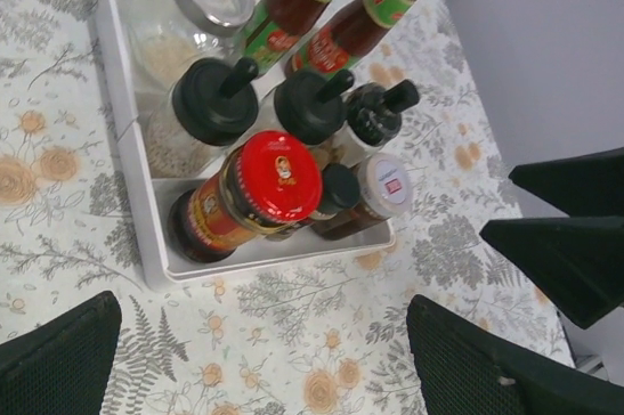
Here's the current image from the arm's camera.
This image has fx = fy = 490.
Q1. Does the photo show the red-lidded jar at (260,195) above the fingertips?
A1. Yes.

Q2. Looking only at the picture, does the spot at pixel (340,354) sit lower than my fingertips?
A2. Yes.

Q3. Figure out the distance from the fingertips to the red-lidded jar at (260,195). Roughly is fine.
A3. The red-lidded jar at (260,195) is 17 centimeters away.

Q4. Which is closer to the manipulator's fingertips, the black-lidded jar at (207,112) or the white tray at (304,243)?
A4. The black-lidded jar, it's closer.

